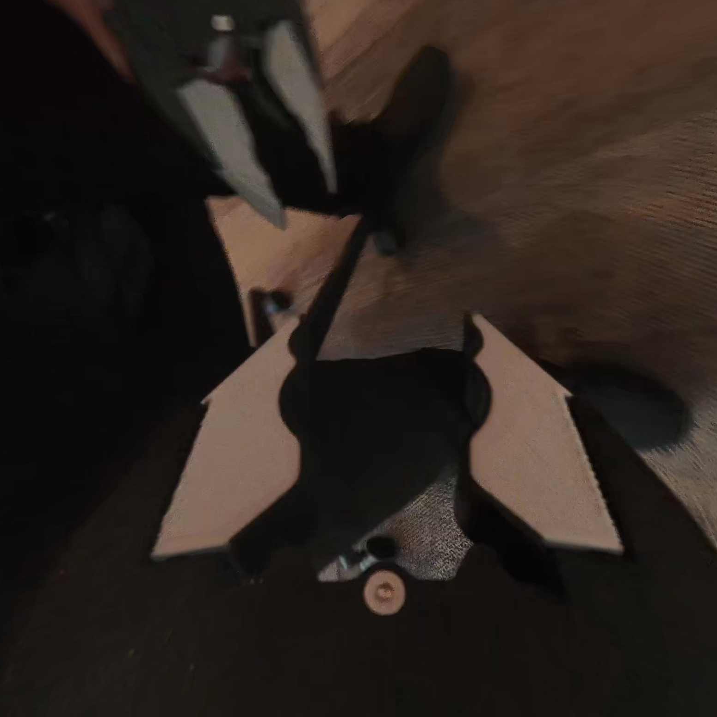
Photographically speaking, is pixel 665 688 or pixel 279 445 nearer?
pixel 665 688

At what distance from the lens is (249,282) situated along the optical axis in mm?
1109

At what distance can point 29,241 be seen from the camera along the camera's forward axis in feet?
1.006

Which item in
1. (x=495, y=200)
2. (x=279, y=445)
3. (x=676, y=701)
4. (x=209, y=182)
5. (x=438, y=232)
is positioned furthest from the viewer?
(x=438, y=232)

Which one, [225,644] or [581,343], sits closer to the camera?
[225,644]

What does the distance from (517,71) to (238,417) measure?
0.694m

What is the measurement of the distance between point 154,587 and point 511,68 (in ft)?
2.411

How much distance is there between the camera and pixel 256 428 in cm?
8.6

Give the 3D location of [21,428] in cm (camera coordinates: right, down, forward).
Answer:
(-18.6, 3.8, 22.4)

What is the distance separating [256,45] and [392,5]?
2.368ft

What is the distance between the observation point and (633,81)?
440mm

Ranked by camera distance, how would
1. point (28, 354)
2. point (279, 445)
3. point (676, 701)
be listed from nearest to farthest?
point (676, 701) → point (279, 445) → point (28, 354)

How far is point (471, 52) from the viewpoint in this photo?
1.949 feet

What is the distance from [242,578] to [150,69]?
0.221 metres

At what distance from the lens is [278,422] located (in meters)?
0.087

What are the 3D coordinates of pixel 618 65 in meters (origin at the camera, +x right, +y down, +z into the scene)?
(0.338, -0.380, 0.450)

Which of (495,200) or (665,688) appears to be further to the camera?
(495,200)

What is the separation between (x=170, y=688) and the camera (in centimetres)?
4.5

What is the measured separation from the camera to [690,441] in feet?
1.358

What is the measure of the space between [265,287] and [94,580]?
103.9cm

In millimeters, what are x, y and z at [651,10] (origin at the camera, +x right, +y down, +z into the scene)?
(362, -429, 423)

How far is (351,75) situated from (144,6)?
0.777m

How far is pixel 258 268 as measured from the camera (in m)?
1.070
